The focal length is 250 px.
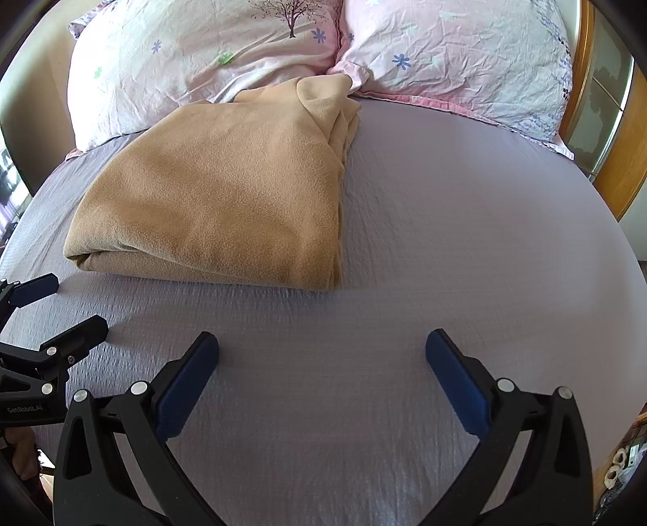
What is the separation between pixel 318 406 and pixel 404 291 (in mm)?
73

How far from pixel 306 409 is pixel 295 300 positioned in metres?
0.054

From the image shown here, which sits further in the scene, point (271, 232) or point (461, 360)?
point (271, 232)

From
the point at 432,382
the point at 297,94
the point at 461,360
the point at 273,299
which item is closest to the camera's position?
the point at 461,360

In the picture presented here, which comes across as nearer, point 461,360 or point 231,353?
point 461,360

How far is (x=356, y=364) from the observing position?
0.106 m

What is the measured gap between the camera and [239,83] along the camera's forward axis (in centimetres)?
25.6

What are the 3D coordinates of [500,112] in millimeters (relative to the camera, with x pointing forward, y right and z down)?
(266, 283, -241)

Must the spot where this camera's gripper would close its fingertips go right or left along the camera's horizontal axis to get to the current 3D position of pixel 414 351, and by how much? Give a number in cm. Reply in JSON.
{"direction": "right", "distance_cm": 4.3}

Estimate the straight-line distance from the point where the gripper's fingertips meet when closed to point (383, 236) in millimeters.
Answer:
67

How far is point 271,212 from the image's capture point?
0.111 meters

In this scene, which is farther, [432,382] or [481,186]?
[481,186]

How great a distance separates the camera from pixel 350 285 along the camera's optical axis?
13.0cm

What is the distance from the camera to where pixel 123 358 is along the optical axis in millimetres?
101

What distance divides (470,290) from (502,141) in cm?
29.3

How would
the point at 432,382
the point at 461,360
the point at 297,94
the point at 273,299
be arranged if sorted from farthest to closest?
the point at 297,94, the point at 273,299, the point at 432,382, the point at 461,360

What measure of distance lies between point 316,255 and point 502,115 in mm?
415

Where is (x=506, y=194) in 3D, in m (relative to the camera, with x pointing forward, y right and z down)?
(0.181, 0.172, -0.065)

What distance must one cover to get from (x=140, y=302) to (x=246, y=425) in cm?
9.8

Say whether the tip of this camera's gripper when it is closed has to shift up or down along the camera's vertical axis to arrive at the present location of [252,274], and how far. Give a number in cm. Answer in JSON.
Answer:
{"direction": "up", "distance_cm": 3.2}

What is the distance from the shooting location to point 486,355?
0.340 feet

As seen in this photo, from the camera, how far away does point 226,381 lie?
10.1 centimetres

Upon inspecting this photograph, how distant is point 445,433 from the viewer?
0.276 feet

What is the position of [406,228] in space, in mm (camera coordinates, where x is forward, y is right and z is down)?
(153, 54, -23)

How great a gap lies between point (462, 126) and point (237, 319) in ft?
1.172

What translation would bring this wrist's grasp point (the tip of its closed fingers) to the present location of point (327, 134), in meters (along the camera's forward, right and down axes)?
(0.009, 0.001, -0.115)

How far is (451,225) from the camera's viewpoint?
15.6cm
